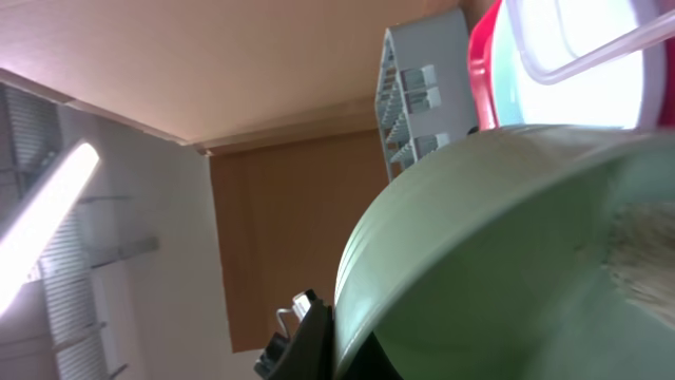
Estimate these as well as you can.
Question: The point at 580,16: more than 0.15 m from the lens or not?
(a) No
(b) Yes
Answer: (b)

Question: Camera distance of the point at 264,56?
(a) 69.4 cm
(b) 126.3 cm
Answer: (a)

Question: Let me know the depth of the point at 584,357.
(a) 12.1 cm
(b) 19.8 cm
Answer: (a)

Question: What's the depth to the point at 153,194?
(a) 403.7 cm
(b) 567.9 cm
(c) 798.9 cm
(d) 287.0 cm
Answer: (d)

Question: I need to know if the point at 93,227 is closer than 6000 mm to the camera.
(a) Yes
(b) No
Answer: (a)

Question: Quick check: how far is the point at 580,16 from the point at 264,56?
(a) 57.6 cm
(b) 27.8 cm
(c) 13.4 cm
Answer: (a)

